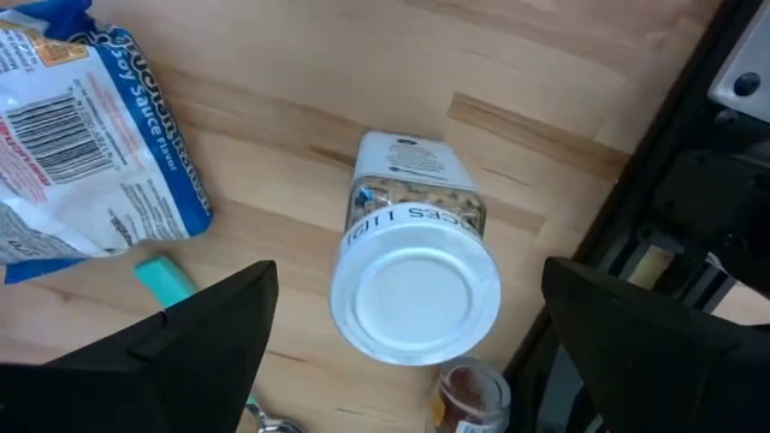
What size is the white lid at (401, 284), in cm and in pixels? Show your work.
Real span ≈ 4.2 cm
Edges: (332, 284), (499, 284)
Span in the image = 499 - 332 = 167 px
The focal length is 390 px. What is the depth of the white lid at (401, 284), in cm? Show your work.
Distance from the camera = focal length · real span / span in the image = 390 · 4.2 / 167 = 9.8 cm
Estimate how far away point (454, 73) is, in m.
0.179
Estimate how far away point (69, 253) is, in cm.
17.2
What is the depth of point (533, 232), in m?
0.211
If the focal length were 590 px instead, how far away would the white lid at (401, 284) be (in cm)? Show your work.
Distance from the camera = focal length · real span / span in the image = 590 · 4.2 / 167 = 14.8 cm
